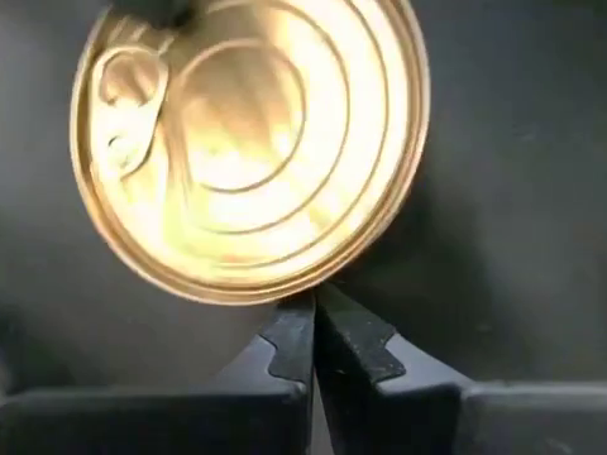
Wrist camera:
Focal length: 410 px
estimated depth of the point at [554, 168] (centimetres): 10.6
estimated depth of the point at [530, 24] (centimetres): 10.7
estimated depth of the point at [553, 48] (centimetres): 10.6
